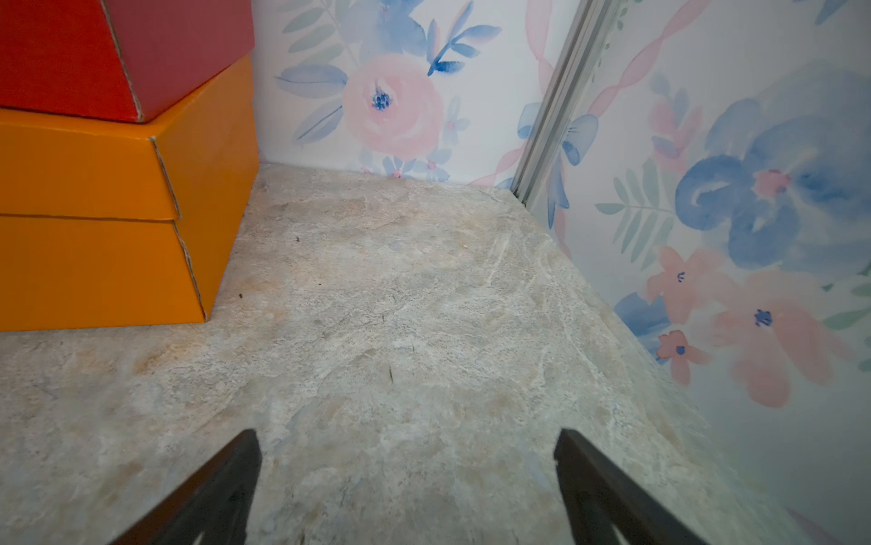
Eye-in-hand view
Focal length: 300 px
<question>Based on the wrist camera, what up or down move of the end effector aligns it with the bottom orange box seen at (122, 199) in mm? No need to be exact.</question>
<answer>up 51</answer>
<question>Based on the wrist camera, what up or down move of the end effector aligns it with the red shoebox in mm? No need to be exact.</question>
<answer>up 104</answer>
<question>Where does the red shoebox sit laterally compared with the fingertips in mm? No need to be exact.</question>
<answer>left 124</answer>
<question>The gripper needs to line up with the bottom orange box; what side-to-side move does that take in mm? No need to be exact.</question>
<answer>left 144</answer>
